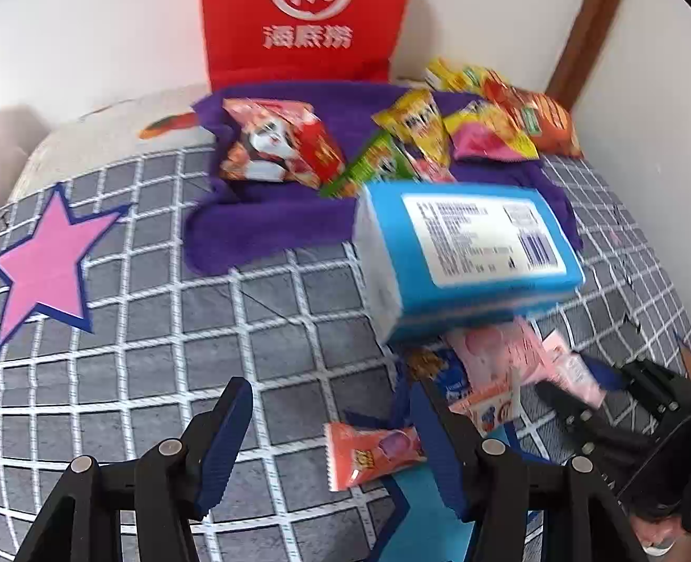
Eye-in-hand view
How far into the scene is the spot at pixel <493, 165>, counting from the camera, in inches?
13.0 in
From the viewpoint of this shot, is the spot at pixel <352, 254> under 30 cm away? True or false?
True
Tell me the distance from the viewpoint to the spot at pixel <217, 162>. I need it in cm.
21.9 cm
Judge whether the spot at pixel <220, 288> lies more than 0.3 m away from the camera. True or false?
False
